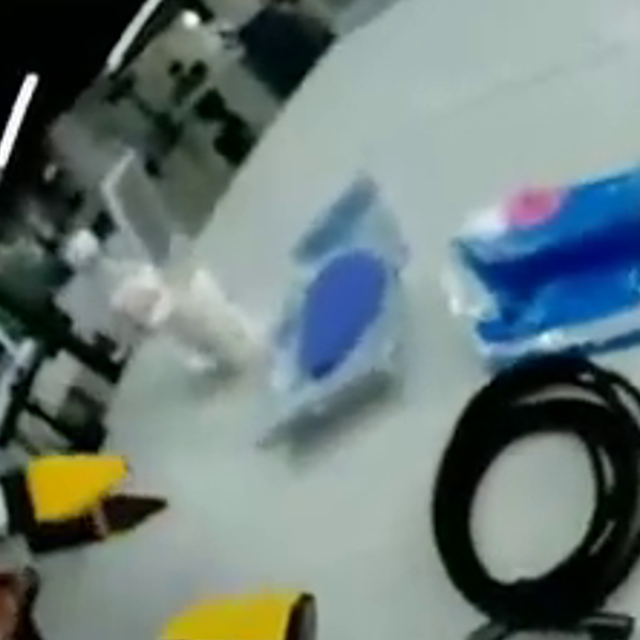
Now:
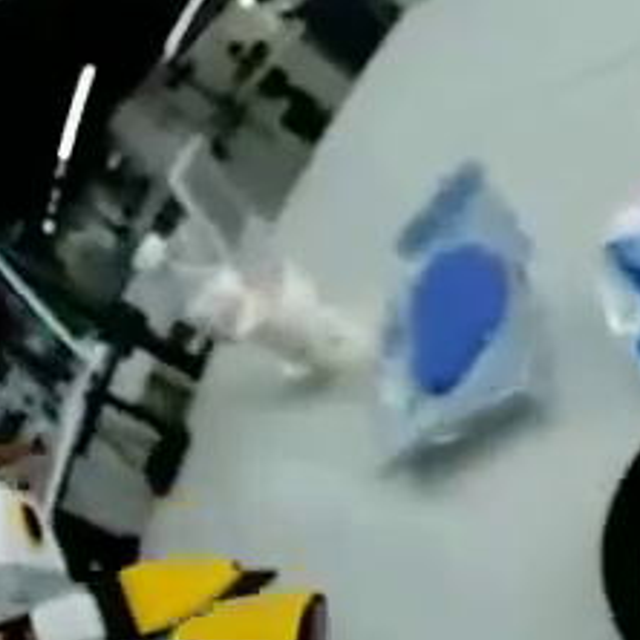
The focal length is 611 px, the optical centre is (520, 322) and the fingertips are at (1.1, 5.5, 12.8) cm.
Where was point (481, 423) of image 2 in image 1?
[348, 398]
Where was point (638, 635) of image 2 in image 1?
[457, 565]
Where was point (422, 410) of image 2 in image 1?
[302, 390]
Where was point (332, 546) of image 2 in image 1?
[221, 508]
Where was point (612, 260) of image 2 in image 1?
[459, 254]
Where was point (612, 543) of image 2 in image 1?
[441, 489]
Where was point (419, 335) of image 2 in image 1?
[307, 329]
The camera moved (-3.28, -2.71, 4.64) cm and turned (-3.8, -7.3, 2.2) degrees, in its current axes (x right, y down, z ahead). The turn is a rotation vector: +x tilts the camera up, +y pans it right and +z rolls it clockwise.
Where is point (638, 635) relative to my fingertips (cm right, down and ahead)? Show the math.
In image 1: (457, 565)
Lens distortion: too large to triangulate
Estimated depth: about 18.5 cm
Right of the camera: about 4.0 cm
Down from the camera: about 10.6 cm
Offset = (right, down, depth) - fingertips = (4.0, 10.6, 18.5) - (1.1, 5.5, 12.8) = (2.9, 5.1, 5.7) cm
Between the fingers? no
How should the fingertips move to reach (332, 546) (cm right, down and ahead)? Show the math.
In image 1: (221, 508)
Lens distortion: too large to triangulate
Estimated depth: about 34.9 cm
Right of the camera: about -11.7 cm
Down from the camera: about 14.0 cm
Offset = (right, down, depth) - fingertips = (-11.7, 14.0, 34.9) - (1.1, 5.5, 12.8) = (-12.8, 8.5, 22.1) cm
Between the fingers? no
